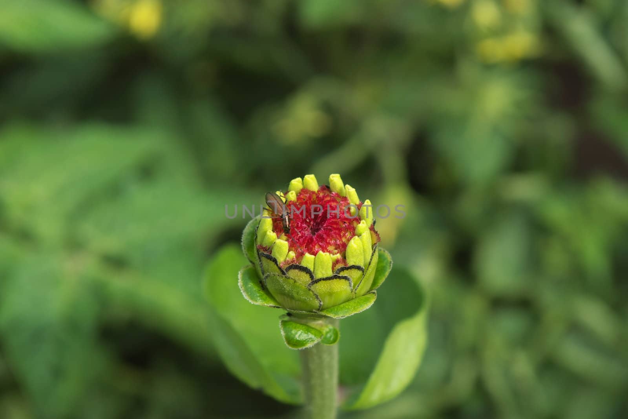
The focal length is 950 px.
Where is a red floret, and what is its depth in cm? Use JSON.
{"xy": [318, 223], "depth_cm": 10.9}
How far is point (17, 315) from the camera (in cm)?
18.7
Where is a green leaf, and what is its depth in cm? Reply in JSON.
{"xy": [249, 332], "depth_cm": 14.1}
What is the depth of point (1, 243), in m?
0.199
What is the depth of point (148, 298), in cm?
19.8
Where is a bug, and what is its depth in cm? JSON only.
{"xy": [279, 210], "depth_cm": 10.9}
